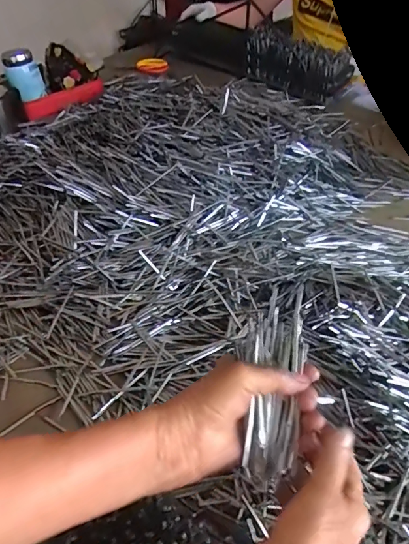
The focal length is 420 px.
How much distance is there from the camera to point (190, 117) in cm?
84.9

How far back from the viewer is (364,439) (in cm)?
50.2

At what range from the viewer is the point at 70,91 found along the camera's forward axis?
113.2cm

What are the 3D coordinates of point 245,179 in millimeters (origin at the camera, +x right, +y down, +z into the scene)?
(81, -180, 819)

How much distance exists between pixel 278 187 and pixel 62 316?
469mm

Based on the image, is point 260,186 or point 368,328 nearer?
point 368,328

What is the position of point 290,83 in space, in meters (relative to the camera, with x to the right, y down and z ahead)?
(0.257, -0.565, 1.259)

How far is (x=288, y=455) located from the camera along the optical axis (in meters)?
0.332

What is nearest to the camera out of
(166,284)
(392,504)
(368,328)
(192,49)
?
(392,504)

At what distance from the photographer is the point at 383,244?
31.59 inches

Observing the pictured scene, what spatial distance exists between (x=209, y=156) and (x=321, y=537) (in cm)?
67.4

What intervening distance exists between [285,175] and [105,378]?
515 mm

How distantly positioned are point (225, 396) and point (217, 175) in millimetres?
561

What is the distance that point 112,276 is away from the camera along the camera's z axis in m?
0.722

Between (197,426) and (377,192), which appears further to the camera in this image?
(377,192)

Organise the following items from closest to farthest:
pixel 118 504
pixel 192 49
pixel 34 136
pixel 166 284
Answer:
pixel 118 504 → pixel 166 284 → pixel 34 136 → pixel 192 49

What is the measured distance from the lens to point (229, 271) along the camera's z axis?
2.318 ft

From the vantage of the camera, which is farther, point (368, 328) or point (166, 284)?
point (166, 284)

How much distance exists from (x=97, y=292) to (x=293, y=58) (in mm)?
951

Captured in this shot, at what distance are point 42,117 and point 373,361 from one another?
999mm

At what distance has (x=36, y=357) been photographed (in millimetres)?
634

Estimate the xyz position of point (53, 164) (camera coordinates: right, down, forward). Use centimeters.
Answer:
(-28.9, -20.6, 80.2)

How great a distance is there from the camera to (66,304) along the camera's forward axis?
680 mm
